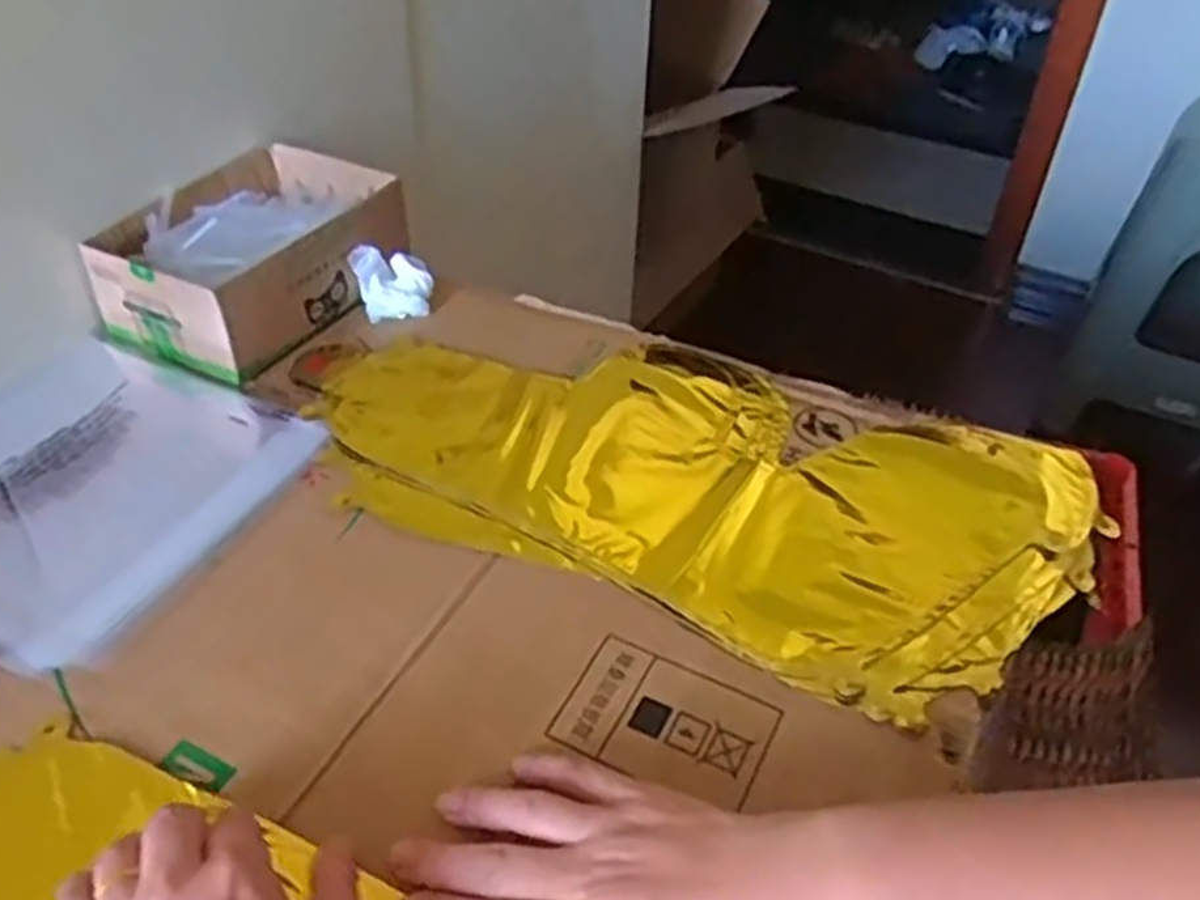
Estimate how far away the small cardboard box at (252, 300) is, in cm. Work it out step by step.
Edges: (113, 338), (402, 184)
Real span ≈ 22.6 cm
Span in pixels = √((402 − 113)² + (338 − 184)²) = 327 px
Focal length ≈ 1030 px
Depth = focal length × real span ÷ span in pixels = 1030 × 22.6 ÷ 327 = 71.2 cm
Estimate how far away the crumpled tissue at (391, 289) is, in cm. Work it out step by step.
Edges: (357, 283), (434, 283)
Real span ≈ 5.3 cm
Span in pixels = 434 − 357 = 77 px
Depth = focal length × real span ÷ span in pixels = 1030 × 5.3 ÷ 77 = 70.9 cm
